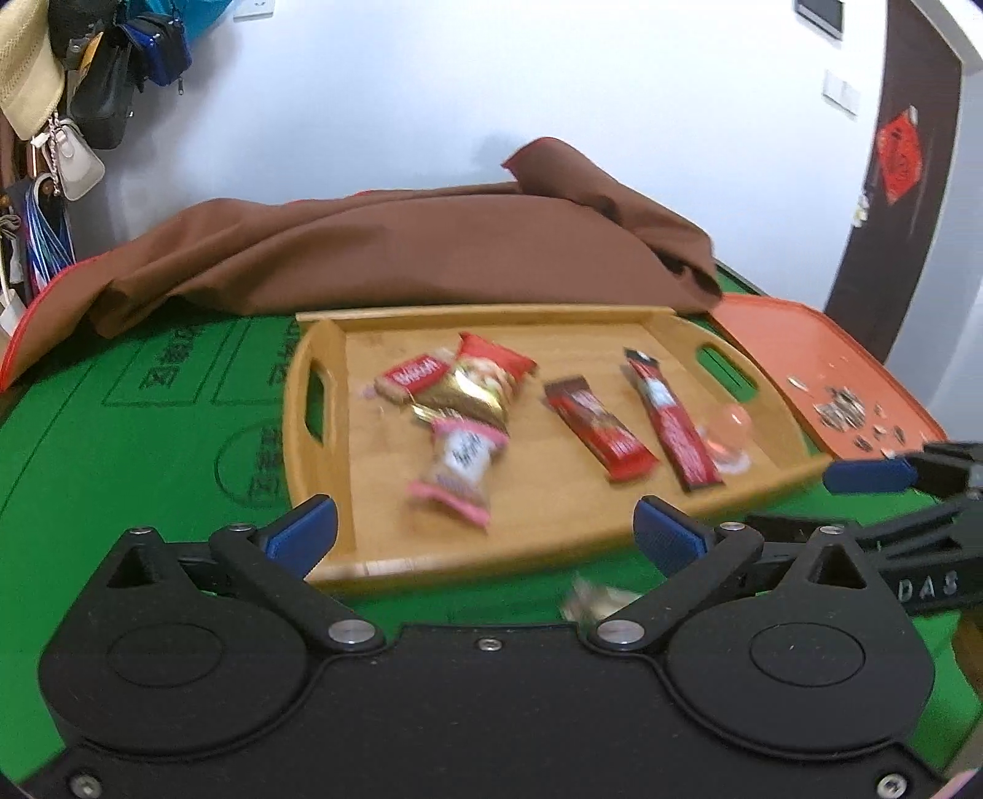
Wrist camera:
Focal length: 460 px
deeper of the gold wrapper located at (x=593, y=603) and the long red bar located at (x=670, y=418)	The long red bar.
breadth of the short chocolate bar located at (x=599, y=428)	2.7 centimetres.
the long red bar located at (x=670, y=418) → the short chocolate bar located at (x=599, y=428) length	6.1 centimetres.
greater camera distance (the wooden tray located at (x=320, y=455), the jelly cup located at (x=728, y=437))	The jelly cup.
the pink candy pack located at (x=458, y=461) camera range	23.2 centimetres.
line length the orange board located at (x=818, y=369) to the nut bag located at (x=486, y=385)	42.7 centimetres.
